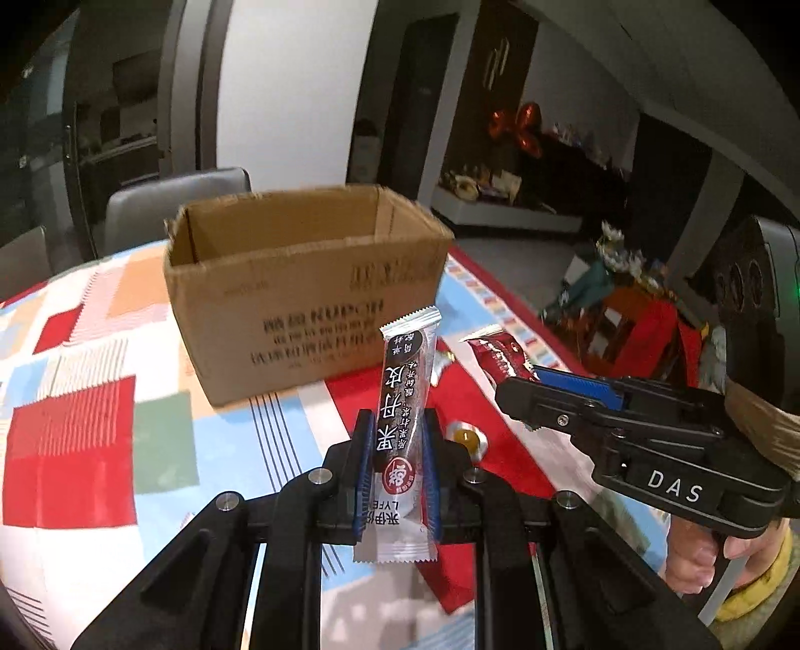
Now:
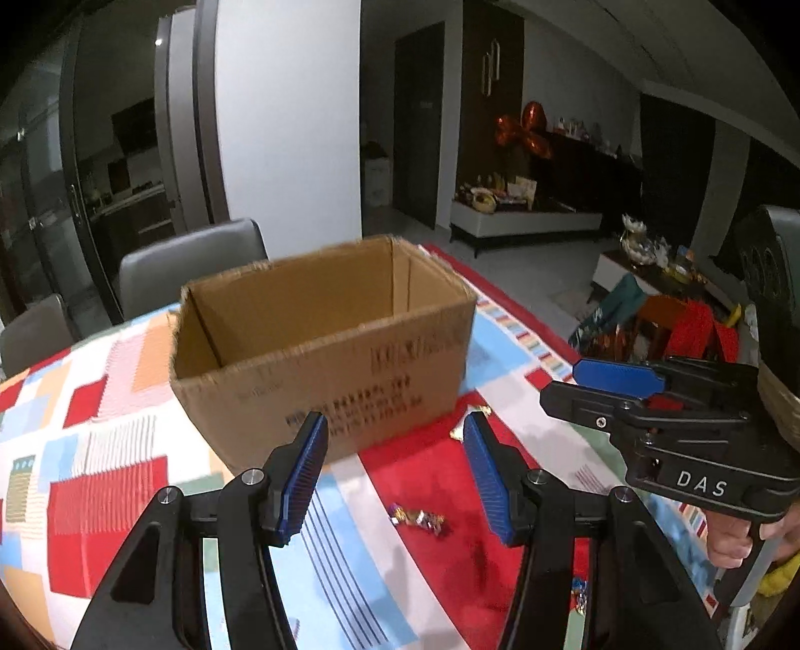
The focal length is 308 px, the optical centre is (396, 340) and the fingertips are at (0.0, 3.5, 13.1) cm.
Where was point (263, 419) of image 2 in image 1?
[243, 321]
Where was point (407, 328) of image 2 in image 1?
[388, 249]
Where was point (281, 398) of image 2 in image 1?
[262, 299]
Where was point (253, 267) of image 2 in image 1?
[249, 195]
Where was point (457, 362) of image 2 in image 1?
[429, 297]
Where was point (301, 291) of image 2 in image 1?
[289, 224]
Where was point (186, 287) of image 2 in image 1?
[182, 207]
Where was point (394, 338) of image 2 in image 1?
[374, 257]
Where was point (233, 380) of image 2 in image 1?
[223, 272]
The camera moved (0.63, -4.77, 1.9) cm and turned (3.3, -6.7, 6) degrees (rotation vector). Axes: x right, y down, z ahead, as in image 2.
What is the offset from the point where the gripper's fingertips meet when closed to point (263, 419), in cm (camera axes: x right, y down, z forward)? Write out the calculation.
Match in image 1: (243, 321)
Lens distortion: too large to triangulate
Depth ≈ 19.9 cm
Right of the camera ≈ -9.4 cm
Down from the camera ≈ 5.6 cm
Offset = (right, down, depth) − fingertips = (-9.4, 5.6, 19.9) − (0.0, 3.5, 13.1) = (-9.4, 2.1, 6.8) cm
Is that point where the fingertips would close? no
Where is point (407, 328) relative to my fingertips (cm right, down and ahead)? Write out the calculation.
Match in image 1: (388, 249)
Lens distortion: small
Without the rotation = (388, 249) rotated by (-3.3, 6.7, -6) degrees = (415, 267)
Parallax in y = 267 − 328 = -61 px
Pixels from centre = 267 − 340 = -73 px
Depth = (focal length × move down − pixels from centre × move ahead) ÷ parallax = (308 × (-4.77) − (-73) × 1.9) ÷ (-61) = (-1469.16 − (-138.7)) ÷ (-61) = -1330.46 ÷ (-61) = 21.8 cm
Right of the camera = (x − centre x) × depth ÷ focal length = (407 − 396) × 21.8 ÷ 308 = 0.8 cm
Down from the camera = (y − centre y) × depth ÷ focal length = (328 − 340) × 21.8 ÷ 308 = -0.8 cm
Offset = (right, down, depth) − fingertips = (0.8, -0.8, 21.8) − (0.0, 3.5, 13.1) = (0.8, -4.3, 8.7) cm
Is that point where the fingertips would close? no
